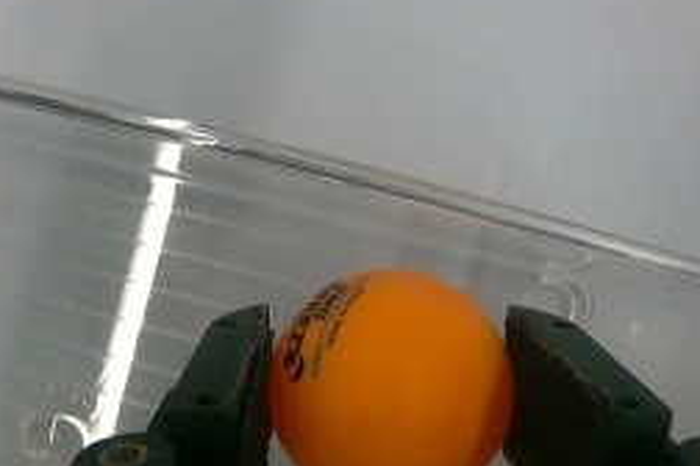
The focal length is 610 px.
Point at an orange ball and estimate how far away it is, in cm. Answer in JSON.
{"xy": [390, 389], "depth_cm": 7.5}
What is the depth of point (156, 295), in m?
0.161
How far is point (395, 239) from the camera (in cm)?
15.6
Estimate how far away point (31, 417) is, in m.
0.169
